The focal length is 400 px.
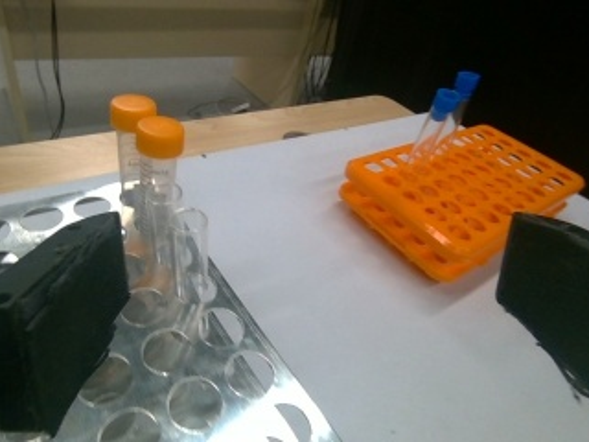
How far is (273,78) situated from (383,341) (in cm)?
188.8

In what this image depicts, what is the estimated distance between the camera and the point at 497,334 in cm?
29.9

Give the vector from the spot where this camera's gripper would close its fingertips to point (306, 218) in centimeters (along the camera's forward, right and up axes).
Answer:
(24.1, 0.7, 0.4)

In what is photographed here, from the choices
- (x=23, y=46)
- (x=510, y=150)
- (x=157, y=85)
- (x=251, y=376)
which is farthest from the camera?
(x=157, y=85)

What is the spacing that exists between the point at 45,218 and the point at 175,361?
102 millimetres

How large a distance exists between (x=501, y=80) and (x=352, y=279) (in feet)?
3.43

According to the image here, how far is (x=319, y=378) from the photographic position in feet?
0.78

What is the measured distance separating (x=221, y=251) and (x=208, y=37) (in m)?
1.49

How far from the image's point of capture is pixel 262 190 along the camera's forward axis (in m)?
0.37

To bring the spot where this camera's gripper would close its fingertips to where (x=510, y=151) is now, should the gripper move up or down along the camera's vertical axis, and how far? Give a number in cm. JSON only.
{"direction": "up", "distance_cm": 7.5}

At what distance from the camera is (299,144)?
0.45 meters

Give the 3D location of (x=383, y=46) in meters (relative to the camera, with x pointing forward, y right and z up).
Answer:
(1.413, 0.309, 0.608)

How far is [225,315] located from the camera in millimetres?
169

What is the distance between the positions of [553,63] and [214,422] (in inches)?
46.11

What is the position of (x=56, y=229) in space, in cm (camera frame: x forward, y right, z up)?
(18.3, -11.3, -0.4)

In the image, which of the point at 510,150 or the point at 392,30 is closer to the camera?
the point at 510,150

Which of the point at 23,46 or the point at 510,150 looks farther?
the point at 23,46

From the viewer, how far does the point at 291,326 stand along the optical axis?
0.859ft

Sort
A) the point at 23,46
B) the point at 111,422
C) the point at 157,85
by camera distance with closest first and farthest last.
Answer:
1. the point at 111,422
2. the point at 23,46
3. the point at 157,85

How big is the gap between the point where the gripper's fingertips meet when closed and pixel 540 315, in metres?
0.06

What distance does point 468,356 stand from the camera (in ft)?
0.91

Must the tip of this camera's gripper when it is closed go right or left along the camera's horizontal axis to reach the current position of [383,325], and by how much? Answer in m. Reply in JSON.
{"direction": "right", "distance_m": 0.059}

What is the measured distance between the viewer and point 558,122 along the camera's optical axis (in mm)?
1015

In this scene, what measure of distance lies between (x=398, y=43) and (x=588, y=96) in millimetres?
605

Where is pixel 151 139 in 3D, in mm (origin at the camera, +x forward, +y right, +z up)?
(165, -60, 34)

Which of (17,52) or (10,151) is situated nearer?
(10,151)

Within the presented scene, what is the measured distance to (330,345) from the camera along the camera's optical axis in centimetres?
25.8
